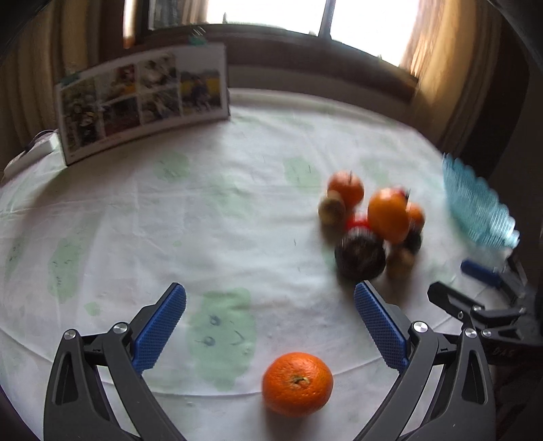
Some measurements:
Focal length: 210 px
depth at the spot at pixel (x=261, y=264) = 155mm
depth of the photo calendar seen at (x=143, y=98) = 229mm
the lone mandarin seen at (x=297, y=383) camera depth = 78mm
